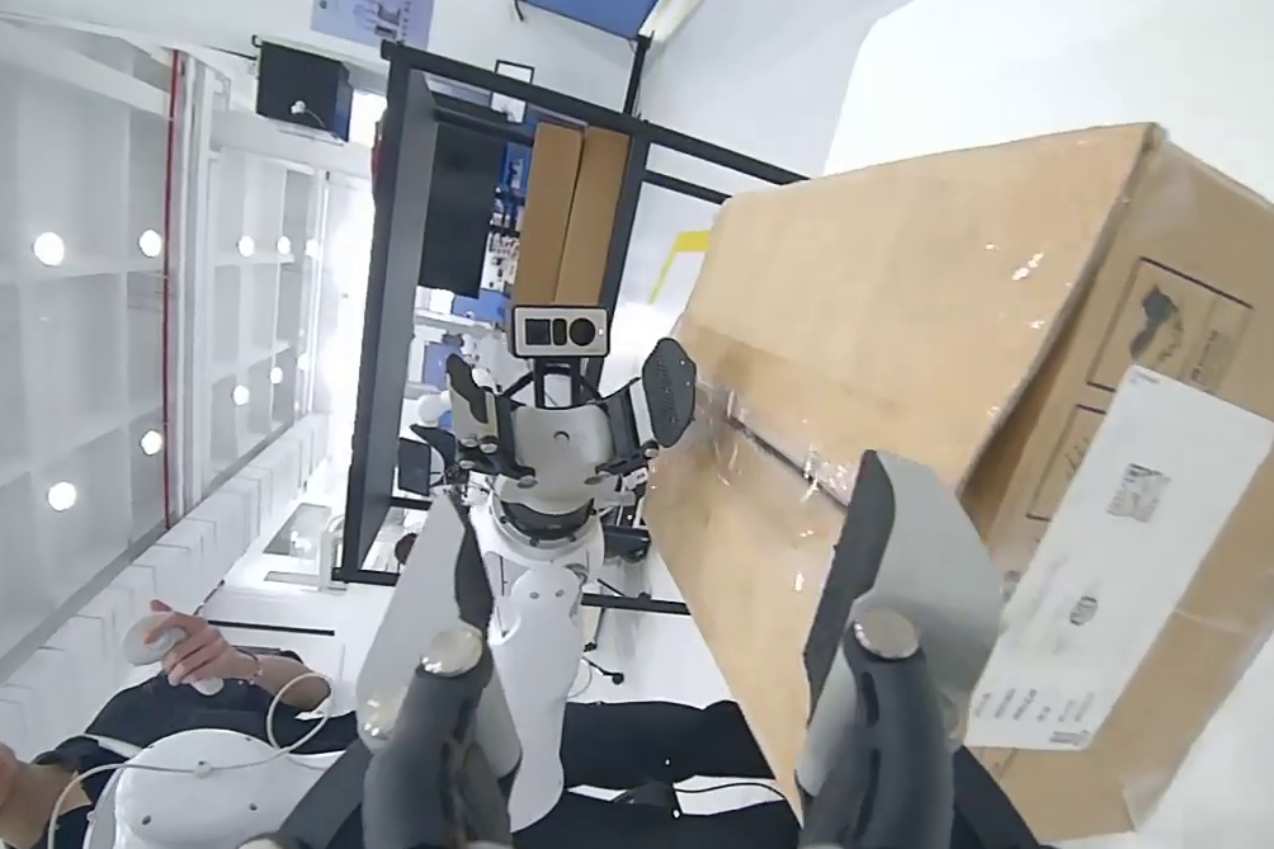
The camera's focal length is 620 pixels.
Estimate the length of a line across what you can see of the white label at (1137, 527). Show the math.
Physical size ~ 13.6 cm
Endpoints: (1023, 748), (1207, 393)
Apparent size = sqrt((1207 - 1023)**2 + (748 - 393)**2) = 400 px
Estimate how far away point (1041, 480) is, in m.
0.175
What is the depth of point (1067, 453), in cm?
17.4
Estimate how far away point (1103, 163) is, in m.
0.150
